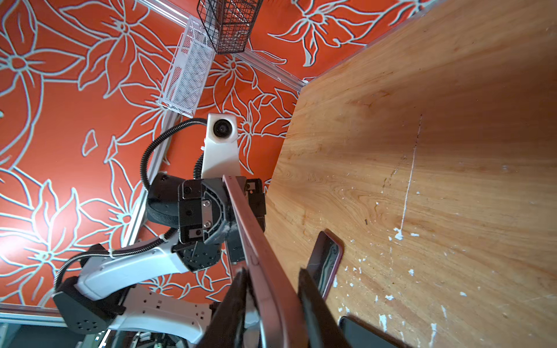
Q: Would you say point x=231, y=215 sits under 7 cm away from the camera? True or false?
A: false
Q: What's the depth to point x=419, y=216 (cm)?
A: 25.5
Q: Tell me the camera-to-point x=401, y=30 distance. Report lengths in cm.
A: 39.1
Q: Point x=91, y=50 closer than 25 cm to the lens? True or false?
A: false
